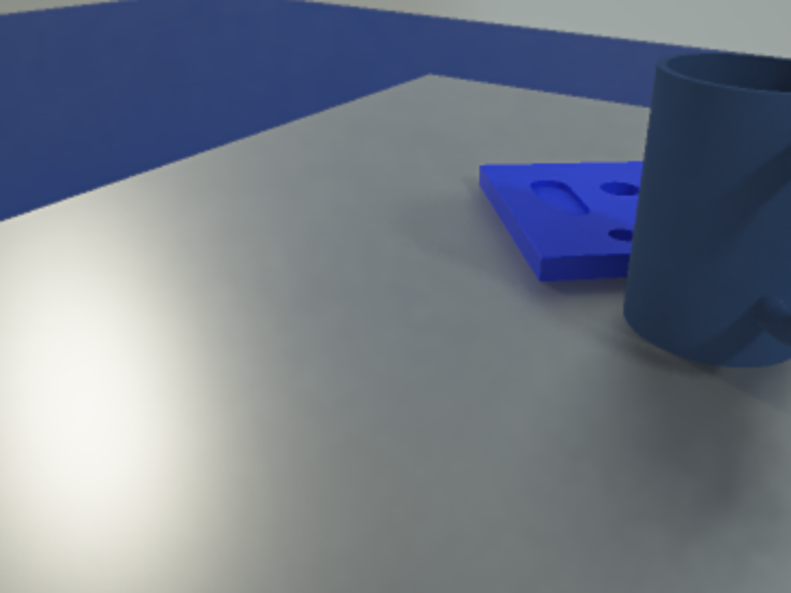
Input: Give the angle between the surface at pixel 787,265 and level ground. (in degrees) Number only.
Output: 90
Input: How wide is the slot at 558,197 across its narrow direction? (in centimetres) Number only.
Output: 2
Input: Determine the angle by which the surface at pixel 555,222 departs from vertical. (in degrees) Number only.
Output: 83
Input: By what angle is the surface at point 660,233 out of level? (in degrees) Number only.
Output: 90
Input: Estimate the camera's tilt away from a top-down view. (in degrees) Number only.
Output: 62
